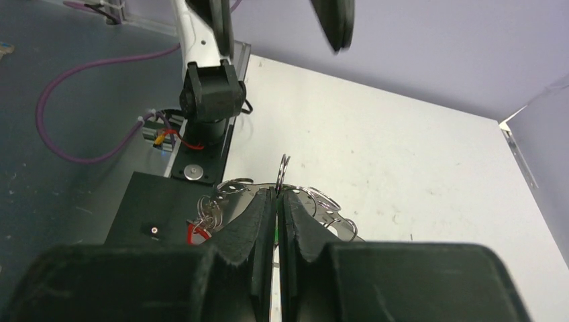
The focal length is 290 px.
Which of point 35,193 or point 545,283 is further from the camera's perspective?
point 545,283

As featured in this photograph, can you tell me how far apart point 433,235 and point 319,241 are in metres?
0.537

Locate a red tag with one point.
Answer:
(195,232)

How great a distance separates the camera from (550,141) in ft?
2.312

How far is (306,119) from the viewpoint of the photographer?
0.613m

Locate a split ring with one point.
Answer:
[283, 171]

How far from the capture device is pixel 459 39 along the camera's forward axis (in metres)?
0.638

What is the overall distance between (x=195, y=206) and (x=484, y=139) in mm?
732

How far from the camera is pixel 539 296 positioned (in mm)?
519

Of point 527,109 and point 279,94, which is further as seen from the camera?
point 527,109

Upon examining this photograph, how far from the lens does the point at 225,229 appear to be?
3.61 inches

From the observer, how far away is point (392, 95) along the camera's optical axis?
74.5cm

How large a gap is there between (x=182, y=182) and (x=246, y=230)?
394mm

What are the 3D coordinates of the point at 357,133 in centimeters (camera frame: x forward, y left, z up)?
(63.0, -16.2, 5.9)

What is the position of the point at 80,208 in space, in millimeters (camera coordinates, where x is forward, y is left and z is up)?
(398, 279, -66)

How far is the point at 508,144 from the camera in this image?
0.761 meters

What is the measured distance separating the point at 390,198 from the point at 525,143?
50.5cm

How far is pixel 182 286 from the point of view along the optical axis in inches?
1.27
